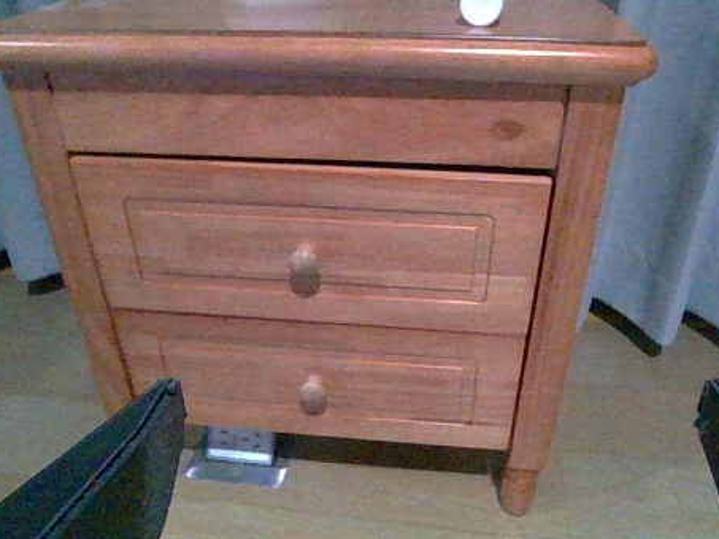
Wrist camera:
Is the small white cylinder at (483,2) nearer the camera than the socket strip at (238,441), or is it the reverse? the small white cylinder
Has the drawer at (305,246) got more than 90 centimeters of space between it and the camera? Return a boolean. false
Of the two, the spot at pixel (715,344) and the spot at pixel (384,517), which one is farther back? the spot at pixel (715,344)
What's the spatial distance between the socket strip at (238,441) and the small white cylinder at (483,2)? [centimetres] 53.0 centimeters
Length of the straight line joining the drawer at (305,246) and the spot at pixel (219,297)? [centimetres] 9.6 centimeters
